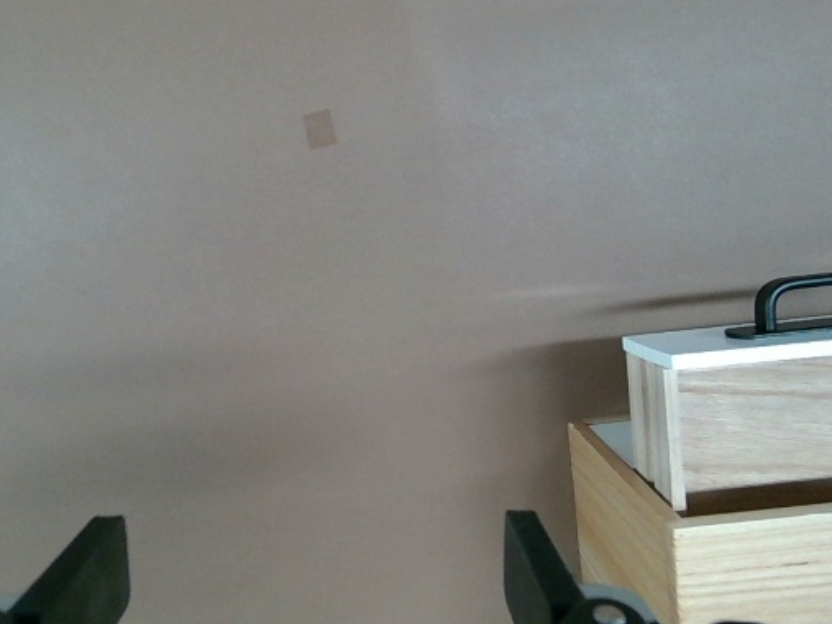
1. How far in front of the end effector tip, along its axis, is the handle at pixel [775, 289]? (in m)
0.232 meters
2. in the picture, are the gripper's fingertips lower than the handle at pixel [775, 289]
Yes
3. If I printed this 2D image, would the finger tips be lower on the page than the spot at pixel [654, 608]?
No
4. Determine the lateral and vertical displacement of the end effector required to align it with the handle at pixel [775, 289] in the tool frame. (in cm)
Right 26.8 centimeters, up 3.9 centimeters
